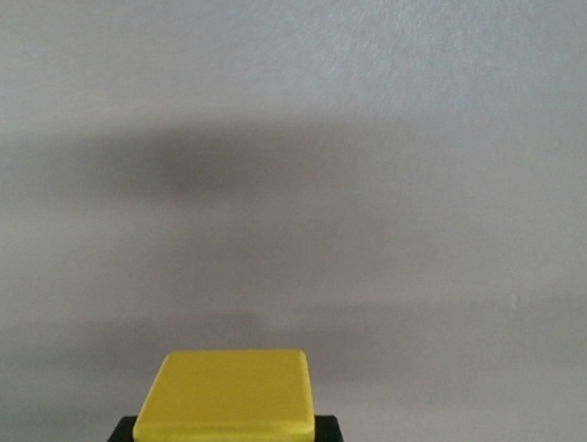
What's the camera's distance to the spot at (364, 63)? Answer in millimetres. 203 millimetres
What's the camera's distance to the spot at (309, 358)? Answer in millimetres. 234 millimetres
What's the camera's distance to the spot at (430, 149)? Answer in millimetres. 211 millimetres
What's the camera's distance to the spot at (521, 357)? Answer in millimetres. 232 millimetres
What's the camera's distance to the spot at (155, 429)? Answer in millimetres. 125 millimetres
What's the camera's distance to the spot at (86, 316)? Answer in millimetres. 231 millimetres
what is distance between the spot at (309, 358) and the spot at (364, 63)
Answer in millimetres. 130 millimetres
